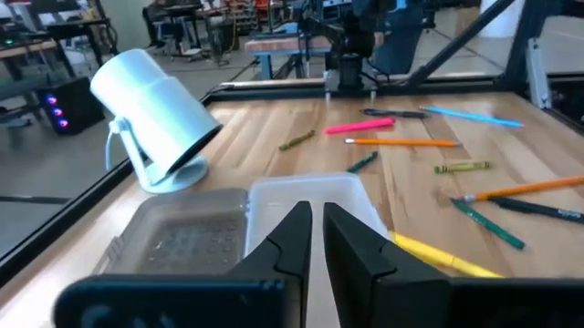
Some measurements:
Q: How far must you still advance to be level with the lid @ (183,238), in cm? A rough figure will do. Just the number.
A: 20
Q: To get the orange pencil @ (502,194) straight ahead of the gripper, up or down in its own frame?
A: down
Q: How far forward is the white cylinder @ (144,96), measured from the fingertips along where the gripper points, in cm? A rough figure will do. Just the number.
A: 28
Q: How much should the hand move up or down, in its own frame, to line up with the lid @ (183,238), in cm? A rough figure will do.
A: down by 14
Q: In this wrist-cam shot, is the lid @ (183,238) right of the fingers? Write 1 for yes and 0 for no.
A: 0
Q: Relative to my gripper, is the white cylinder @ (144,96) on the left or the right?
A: left
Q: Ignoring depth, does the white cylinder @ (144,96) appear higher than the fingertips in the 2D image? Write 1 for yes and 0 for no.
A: 1
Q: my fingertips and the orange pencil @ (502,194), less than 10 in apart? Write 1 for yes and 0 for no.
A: 0
